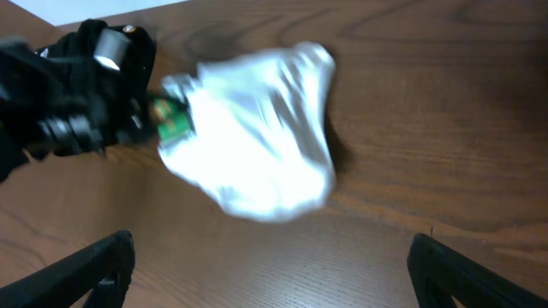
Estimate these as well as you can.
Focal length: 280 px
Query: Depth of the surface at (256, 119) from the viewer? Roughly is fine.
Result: 31 cm
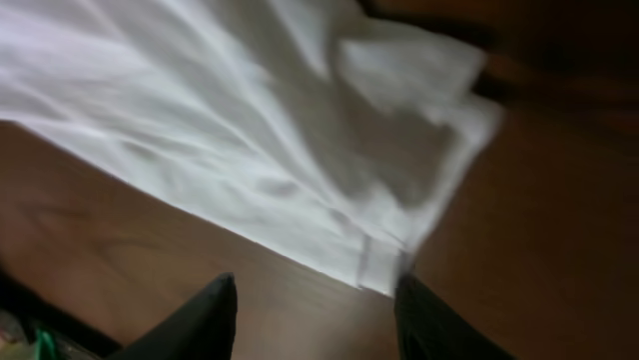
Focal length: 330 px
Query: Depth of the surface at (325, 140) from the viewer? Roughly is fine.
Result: 16 cm
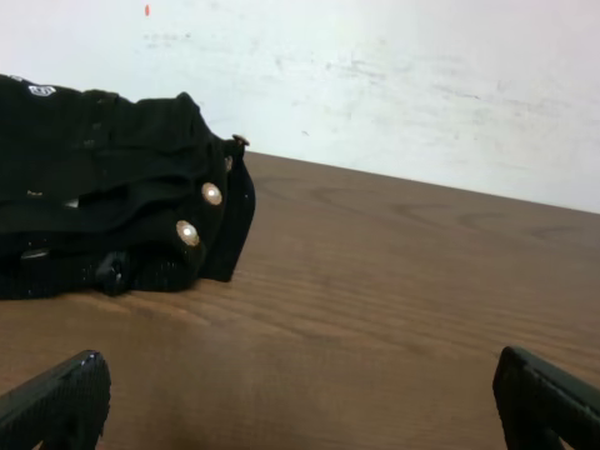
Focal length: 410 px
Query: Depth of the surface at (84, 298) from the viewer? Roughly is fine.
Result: 31 cm
